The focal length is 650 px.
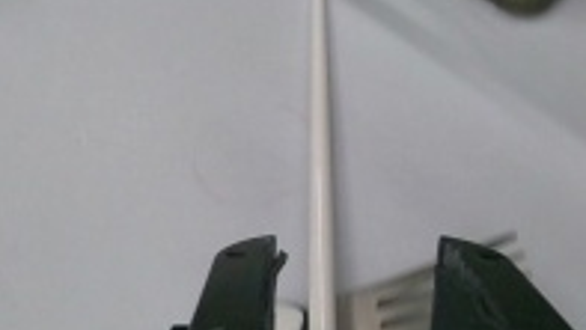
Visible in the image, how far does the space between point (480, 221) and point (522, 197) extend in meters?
0.014

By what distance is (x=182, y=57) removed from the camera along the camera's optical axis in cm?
23.2

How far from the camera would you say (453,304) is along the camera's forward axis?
8.8 centimetres

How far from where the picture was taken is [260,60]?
22.6cm

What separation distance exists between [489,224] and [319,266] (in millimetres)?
48

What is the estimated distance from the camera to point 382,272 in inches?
6.83

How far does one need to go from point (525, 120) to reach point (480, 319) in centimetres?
13.2

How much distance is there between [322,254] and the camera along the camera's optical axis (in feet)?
0.585

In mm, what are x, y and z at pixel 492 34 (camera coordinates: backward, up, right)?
(-219, 42, 65)

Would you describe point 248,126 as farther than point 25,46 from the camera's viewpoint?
No

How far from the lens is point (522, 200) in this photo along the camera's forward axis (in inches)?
7.10

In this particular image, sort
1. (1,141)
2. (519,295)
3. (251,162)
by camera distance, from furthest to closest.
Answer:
(1,141) > (251,162) > (519,295)

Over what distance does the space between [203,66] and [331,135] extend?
5.5 cm

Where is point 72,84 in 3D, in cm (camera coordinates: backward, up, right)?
(-23.3, 2.8, -7.8)

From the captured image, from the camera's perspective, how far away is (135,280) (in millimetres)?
182

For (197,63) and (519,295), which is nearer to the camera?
(519,295)

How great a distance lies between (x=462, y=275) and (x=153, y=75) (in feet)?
0.540

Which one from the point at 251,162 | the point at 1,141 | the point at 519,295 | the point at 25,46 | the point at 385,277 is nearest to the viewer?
the point at 519,295

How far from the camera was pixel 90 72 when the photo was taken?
0.235m

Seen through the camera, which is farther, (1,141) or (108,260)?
(1,141)

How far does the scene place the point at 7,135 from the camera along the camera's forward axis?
22.2 cm

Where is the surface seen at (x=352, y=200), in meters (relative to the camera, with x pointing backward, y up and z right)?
(-0.188, -0.011, 0.017)

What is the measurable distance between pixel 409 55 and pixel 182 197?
8.8 cm
